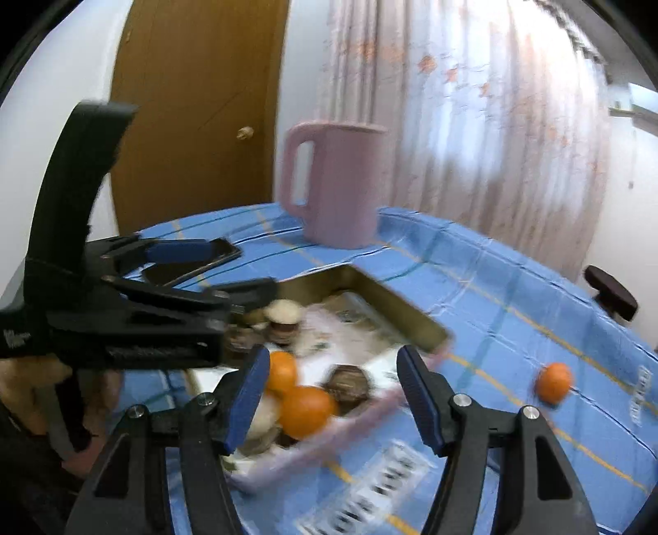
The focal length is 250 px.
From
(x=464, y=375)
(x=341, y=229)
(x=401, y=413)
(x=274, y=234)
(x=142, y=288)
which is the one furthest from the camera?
(x=274, y=234)

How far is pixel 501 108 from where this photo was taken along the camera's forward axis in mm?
833

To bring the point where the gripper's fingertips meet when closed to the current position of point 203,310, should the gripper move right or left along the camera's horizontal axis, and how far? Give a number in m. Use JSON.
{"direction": "left", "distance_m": 0.055}

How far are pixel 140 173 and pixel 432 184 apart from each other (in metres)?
1.301

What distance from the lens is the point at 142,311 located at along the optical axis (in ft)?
0.252

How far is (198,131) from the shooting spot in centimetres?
78.7

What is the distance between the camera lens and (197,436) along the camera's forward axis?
0.055 m

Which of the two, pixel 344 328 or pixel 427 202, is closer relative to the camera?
pixel 344 328

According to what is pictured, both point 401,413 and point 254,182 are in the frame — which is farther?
point 254,182

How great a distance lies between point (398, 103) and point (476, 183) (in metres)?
0.556

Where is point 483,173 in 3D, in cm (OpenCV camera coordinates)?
(76.9, -55.8, 102.6)

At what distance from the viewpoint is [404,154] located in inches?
37.52

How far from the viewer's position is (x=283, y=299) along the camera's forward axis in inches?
9.33

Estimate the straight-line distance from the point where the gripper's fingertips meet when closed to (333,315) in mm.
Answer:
144

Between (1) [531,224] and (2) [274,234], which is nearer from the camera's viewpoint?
(2) [274,234]

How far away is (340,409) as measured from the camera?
0.167m

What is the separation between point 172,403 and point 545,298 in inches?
18.49

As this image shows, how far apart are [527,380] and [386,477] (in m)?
0.190

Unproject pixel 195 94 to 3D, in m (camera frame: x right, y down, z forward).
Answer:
(-0.547, -0.759, 0.686)

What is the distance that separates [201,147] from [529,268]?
1.131 meters

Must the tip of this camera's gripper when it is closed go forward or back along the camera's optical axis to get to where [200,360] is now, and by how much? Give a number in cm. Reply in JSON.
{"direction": "back", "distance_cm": 4.3}

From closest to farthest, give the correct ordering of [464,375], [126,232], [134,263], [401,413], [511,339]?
[134,263], [401,413], [464,375], [511,339], [126,232]

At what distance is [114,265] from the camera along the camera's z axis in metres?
0.113

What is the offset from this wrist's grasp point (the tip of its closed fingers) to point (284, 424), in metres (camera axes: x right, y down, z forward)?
(-0.032, 0.056, 0.016)

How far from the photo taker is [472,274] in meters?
0.357

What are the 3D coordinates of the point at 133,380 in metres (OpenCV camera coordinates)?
(-0.175, 0.086, 0.160)

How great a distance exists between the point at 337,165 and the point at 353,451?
37.4 cm
